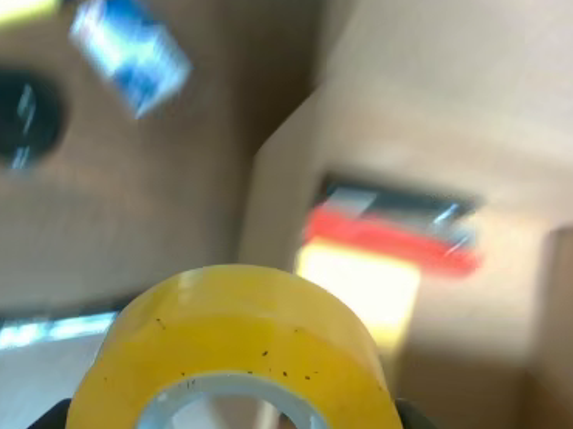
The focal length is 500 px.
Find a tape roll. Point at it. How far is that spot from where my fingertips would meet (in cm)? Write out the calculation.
Where the fingertips would meet: at (227, 427), depth ≈ 9.5 cm
Tape roll: at (236, 329), depth ≈ 7.3 cm
Forward = object depth - fingertip depth = 7.3 - 9.5 = -2.2 cm
Right of the fingertips ≈ 0.2 cm
Down from the fingertips ≈ -2.2 cm
Total distance = √(forward² + right² + down²) = √((-2.2)² + 0.2² + (-2.2)²) = 3.1 cm
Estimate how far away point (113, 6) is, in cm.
24.6
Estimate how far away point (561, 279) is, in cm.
29.1
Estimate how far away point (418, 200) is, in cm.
27.8
